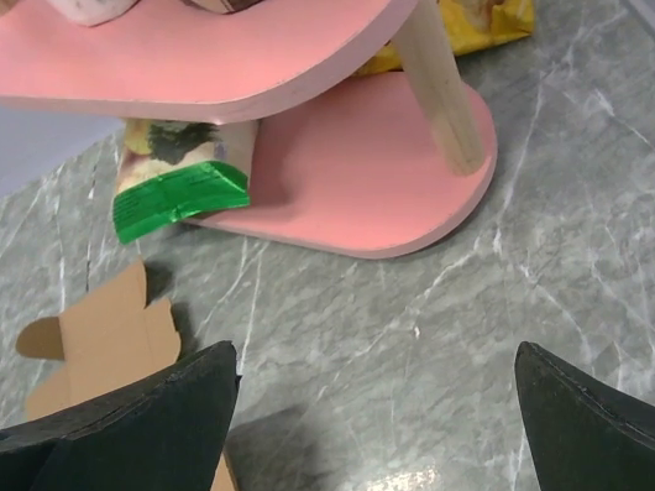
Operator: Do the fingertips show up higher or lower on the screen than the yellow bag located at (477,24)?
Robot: Lower
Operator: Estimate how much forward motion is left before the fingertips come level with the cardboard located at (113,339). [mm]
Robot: Approximately 191 mm
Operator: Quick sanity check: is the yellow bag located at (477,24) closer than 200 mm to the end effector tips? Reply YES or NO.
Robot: NO
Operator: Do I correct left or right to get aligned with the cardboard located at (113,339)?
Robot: Left
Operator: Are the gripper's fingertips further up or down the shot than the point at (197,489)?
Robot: Up
